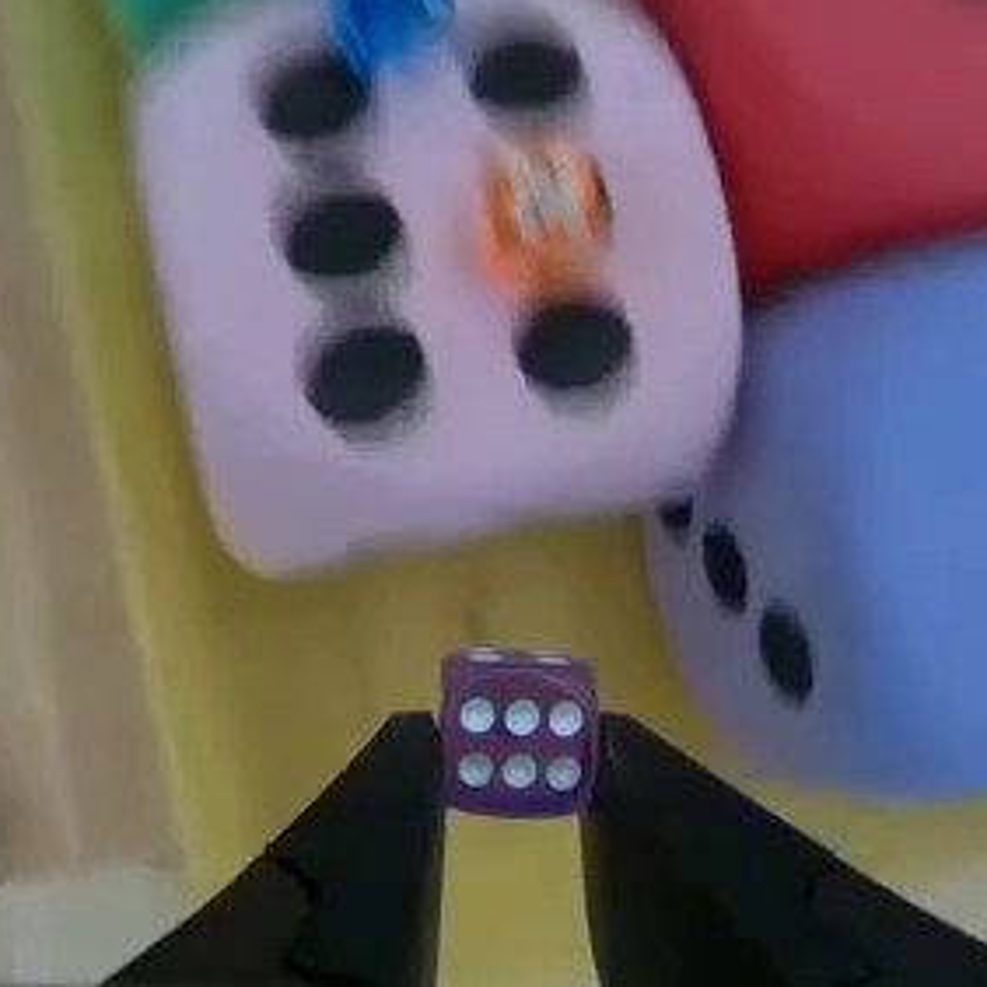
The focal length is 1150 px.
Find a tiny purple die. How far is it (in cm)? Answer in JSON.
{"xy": [516, 694], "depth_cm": 10.0}
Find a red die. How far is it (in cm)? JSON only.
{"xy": [929, 64], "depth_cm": 16.9}
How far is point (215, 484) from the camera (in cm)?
16.4
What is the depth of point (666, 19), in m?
0.175
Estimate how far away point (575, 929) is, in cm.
23.2
